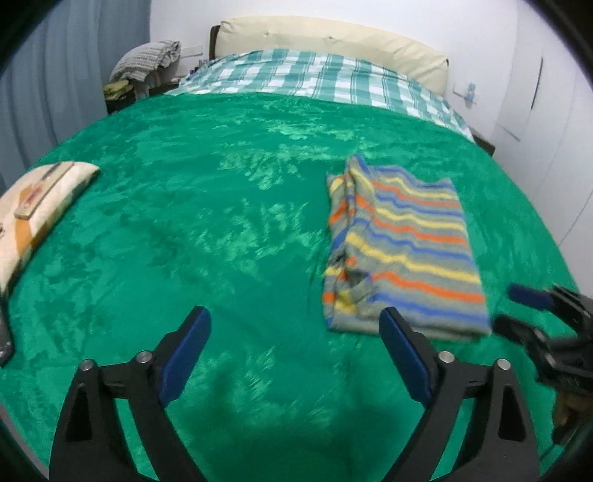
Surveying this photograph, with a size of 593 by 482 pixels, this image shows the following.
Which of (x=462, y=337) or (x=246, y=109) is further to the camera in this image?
(x=246, y=109)

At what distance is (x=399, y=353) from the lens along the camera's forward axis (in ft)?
0.277

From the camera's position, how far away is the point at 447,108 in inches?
41.59

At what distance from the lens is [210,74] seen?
117.4 cm

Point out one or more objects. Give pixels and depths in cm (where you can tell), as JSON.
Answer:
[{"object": "cream patterned pillow", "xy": [40, 207]}, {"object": "green blanket", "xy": [208, 230], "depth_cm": 28.0}, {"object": "stand", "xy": [125, 99], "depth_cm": 129.1}, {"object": "checked sheet", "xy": [318, 74], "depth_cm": 103.5}]

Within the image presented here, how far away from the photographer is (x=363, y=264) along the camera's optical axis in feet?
0.805

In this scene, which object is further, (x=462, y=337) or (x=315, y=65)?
(x=315, y=65)

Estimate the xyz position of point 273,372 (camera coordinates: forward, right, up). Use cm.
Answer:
(17.9, -1.8, -11.0)

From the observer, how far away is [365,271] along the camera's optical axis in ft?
0.782

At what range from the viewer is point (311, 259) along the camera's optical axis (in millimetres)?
263

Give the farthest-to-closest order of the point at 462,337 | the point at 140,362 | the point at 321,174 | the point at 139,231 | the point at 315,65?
the point at 315,65, the point at 321,174, the point at 139,231, the point at 462,337, the point at 140,362

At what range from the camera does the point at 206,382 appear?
0.543 feet

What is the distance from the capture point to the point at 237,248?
0.871ft

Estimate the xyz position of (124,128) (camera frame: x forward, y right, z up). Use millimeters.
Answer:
(566, -602, 419)

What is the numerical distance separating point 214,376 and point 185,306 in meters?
0.079

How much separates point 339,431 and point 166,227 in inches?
12.25

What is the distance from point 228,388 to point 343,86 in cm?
133.3

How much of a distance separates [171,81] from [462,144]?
2.246 meters
